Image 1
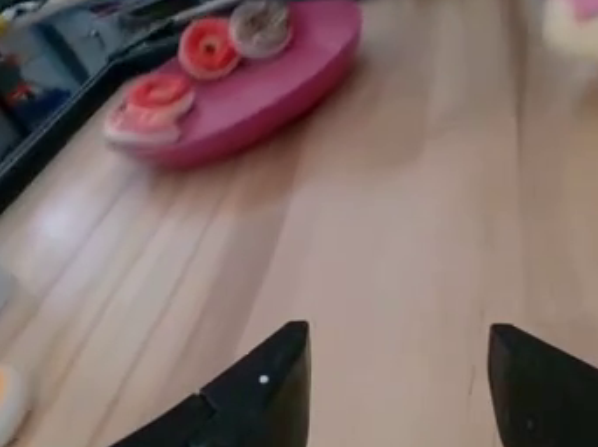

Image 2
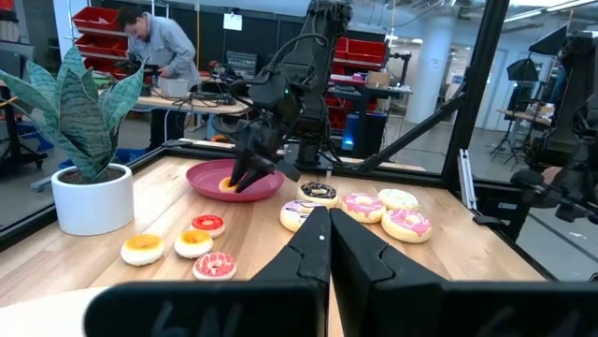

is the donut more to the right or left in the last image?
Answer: Right
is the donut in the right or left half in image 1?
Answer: Left
